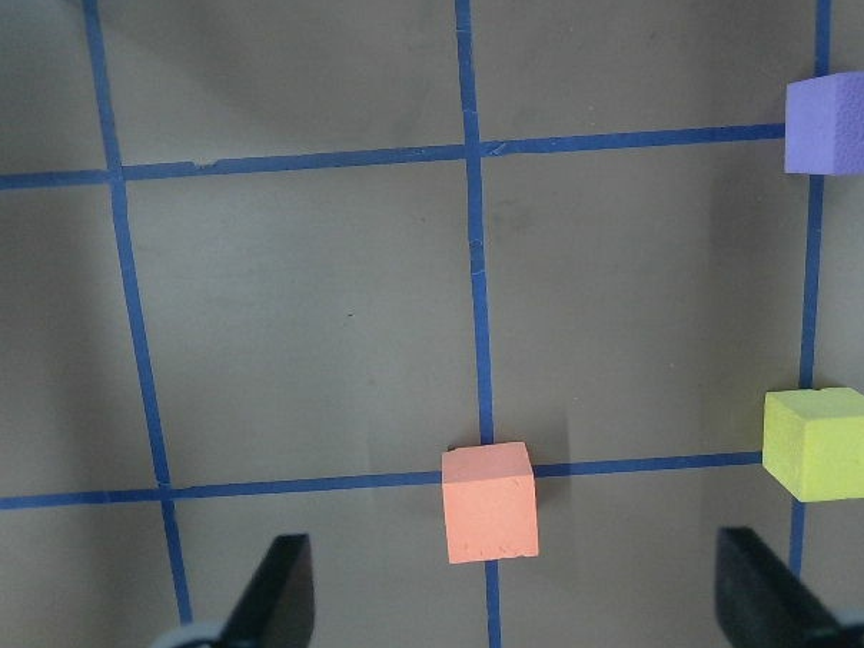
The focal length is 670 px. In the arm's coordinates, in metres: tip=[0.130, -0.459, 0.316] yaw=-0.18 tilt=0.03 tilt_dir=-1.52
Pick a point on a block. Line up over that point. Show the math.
Block: at (827, 438)
Going straight down, the gripper lands at: (475, 325)
Error right in the picture: about 0.224 m
Error up in the picture: about -0.069 m
Picture right, in the arm's axes = (cos(yaw), sin(yaw)) = (cos(-0.18), sin(-0.18)) = (0.984, -0.179)
Picture up, in the arm's axes = (-sin(yaw), cos(yaw)) = (0.179, 0.984)
Move = error right * picture right + error up * picture up = 0.224 * (0.984, -0.179) + (-0.069) * (0.179, 0.984) = (0.208, -0.108) m
New position = tip + move = (0.130, -0.459) + (0.208, -0.108) = (0.338, -0.567) m
Length of the move = sqrt(0.208^2 + (-0.108)^2) = 0.234 m
Already lined up (within 0.02 m)? 0.234 >= 0.02, so no
